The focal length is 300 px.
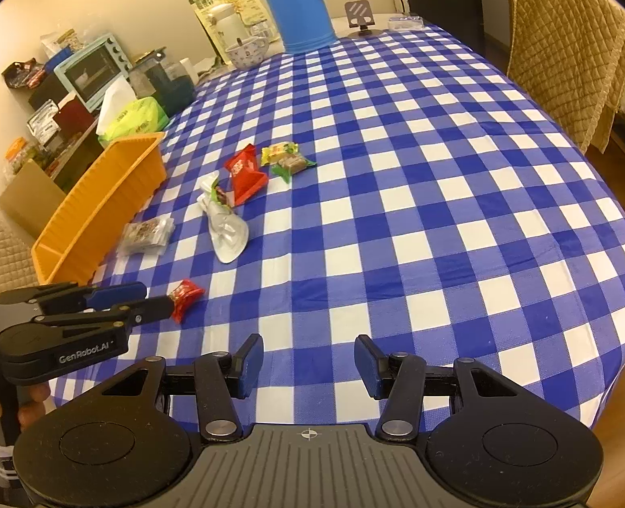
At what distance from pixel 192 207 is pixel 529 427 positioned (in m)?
0.37

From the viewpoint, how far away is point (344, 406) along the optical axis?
0.18m

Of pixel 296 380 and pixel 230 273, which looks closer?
pixel 296 380

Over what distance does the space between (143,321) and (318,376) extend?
0.435 ft

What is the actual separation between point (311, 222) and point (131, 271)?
226mm

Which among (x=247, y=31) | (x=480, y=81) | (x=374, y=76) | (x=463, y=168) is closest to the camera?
(x=463, y=168)

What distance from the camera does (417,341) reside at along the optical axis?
7.38 inches

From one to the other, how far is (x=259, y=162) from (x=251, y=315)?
199mm

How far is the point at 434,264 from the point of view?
0.21 metres

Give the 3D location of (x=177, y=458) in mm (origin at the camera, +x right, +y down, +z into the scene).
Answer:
(-25, 38, 43)

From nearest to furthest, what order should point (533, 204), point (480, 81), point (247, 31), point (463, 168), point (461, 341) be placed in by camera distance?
point (461, 341) → point (533, 204) → point (463, 168) → point (480, 81) → point (247, 31)

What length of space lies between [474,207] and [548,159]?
129mm

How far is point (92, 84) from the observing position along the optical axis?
35.73 inches

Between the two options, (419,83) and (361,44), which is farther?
(361,44)

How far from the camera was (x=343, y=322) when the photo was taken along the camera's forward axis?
0.690 ft

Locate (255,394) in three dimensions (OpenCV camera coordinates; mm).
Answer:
(-41, 100, 196)

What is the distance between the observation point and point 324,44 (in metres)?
0.57

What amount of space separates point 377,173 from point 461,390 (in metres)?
0.25

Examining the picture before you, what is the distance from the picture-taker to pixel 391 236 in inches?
9.48

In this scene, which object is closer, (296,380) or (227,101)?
(296,380)

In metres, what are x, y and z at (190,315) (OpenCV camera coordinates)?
(-0.110, 0.054, 0.252)

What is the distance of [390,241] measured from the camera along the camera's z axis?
0.781 feet

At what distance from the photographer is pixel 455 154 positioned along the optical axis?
274 mm
